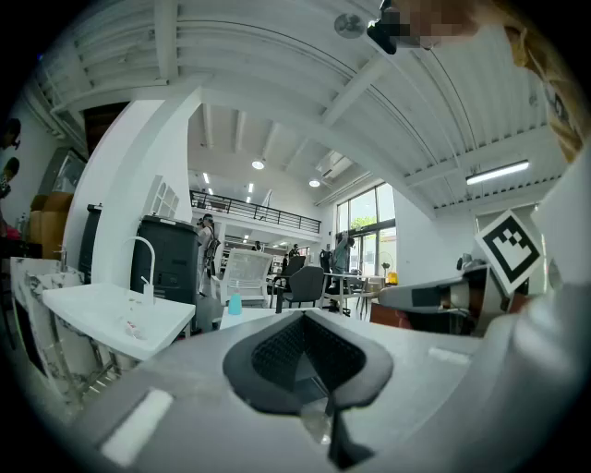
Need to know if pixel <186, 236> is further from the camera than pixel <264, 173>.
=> no
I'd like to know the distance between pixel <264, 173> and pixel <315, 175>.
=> 2.38 meters
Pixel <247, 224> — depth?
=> 5.63 meters
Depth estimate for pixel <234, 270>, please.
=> 1.17 meters
